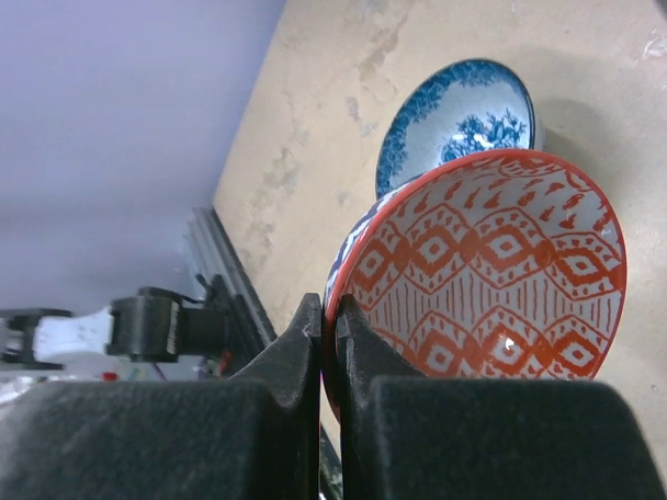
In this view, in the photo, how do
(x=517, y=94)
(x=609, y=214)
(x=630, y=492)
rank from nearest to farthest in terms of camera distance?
1. (x=630, y=492)
2. (x=609, y=214)
3. (x=517, y=94)

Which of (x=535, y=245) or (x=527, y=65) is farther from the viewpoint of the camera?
(x=527, y=65)

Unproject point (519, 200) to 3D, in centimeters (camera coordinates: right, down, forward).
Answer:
(6.9, -1.9, 15.9)

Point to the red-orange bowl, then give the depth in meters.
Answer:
(481,283), 0.177 meters

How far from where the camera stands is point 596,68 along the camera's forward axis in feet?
0.82

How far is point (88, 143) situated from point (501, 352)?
67.6 centimetres

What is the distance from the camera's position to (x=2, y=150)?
606 mm

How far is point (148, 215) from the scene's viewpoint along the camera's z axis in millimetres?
747

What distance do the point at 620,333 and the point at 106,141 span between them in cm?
69.3

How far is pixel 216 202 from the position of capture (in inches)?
28.72

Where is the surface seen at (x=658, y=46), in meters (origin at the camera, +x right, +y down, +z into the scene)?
(0.171, -0.107, 0.225)

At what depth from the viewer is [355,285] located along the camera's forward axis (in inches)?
5.87

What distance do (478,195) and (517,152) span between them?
0.085ft

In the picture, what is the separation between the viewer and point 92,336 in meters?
0.53

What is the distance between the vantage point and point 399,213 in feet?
0.50

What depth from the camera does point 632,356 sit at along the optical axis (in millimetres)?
211

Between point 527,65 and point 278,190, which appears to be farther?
point 278,190

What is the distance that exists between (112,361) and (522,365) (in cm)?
51.2
